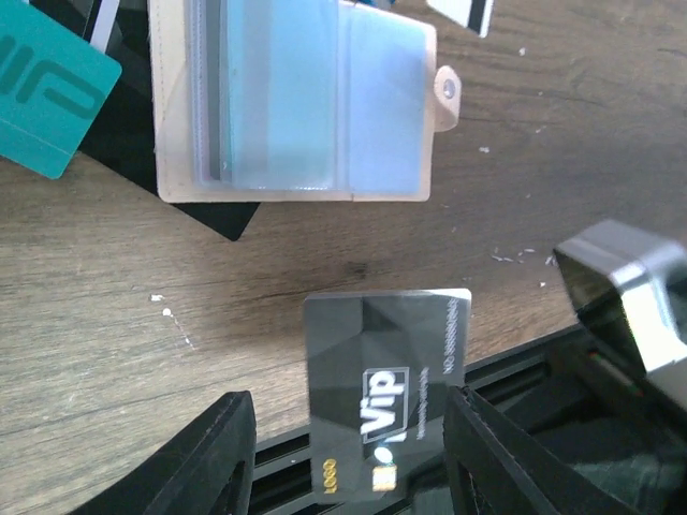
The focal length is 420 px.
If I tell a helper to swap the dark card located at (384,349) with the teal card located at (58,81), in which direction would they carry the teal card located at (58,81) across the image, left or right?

right

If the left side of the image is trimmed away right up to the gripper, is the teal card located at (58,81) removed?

yes

